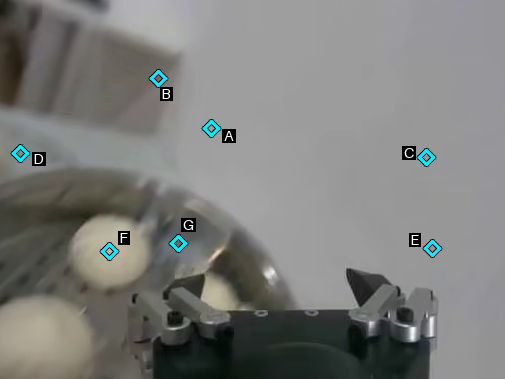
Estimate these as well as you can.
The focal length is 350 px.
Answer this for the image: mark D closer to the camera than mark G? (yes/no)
No.
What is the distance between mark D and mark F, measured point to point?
Roughly 411mm.
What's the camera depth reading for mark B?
Roughly 934mm.
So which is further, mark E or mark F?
Mark E.
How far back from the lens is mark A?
Roughly 764mm.
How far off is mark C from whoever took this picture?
Roughly 443mm.
